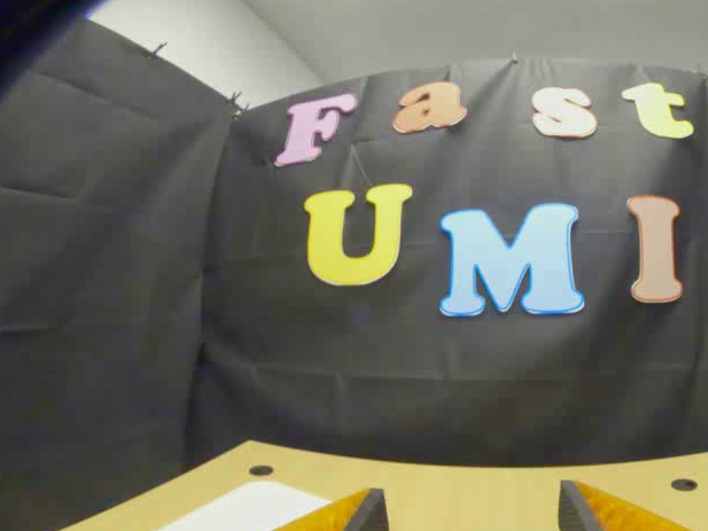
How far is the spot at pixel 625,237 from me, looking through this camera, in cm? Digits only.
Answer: 64.7
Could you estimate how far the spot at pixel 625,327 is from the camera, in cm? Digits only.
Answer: 60.6
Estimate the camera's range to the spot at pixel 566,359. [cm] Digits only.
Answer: 65.3
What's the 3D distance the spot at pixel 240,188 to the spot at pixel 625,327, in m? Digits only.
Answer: 1.133
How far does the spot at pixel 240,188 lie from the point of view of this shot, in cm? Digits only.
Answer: 110.0
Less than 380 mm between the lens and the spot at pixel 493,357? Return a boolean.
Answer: false
